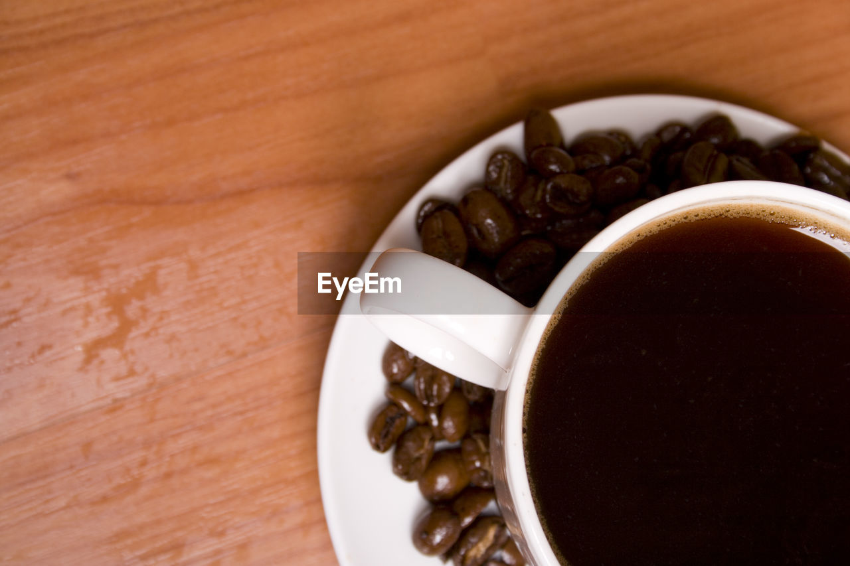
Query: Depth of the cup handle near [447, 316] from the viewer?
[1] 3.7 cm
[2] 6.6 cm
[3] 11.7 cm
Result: 3
